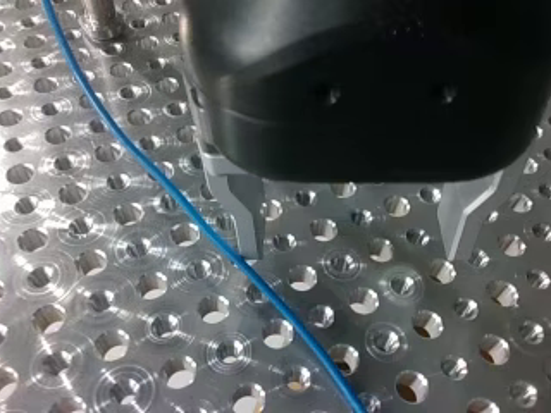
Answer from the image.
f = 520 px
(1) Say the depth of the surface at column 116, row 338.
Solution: Somewhere near 149mm.
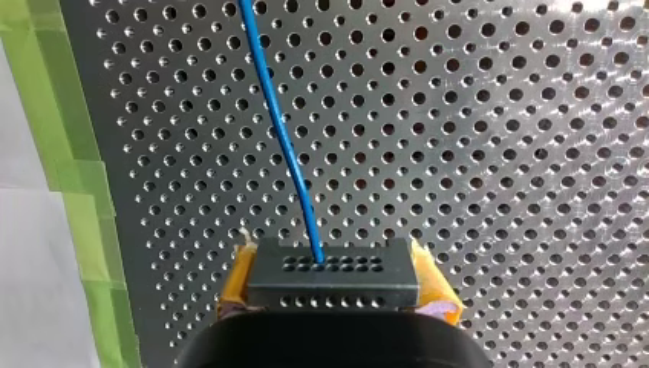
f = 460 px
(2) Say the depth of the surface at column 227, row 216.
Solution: Somewhere near 354mm.
